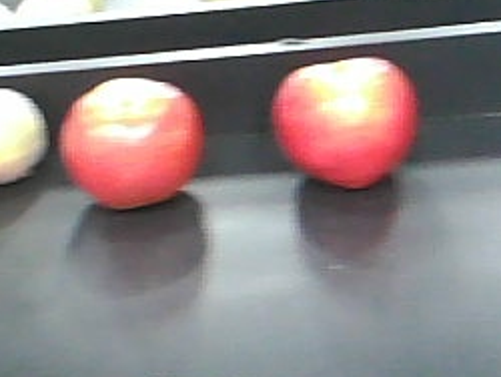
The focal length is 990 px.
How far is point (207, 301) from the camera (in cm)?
61.4
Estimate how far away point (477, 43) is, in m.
0.781
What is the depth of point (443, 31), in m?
0.788
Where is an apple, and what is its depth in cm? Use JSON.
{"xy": [343, 117], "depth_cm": 68.1}
